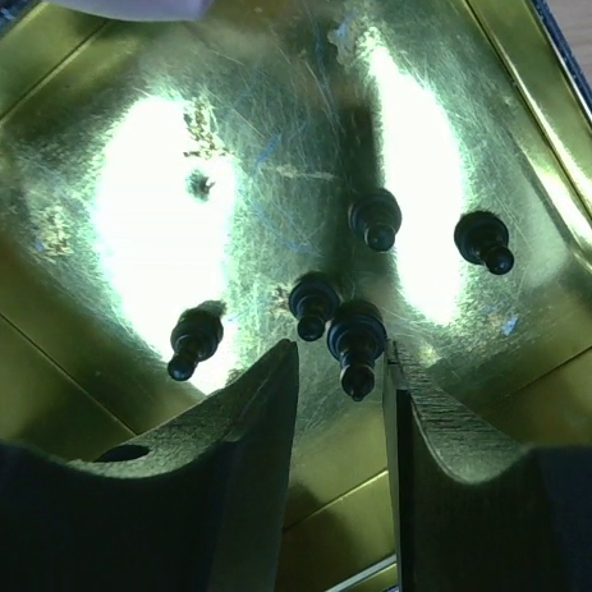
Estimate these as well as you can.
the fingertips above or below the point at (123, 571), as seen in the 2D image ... above
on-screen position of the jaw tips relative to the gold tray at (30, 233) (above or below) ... below
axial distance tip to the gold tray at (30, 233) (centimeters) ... 3.6
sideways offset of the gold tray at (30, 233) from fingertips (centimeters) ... 9.4 to the left
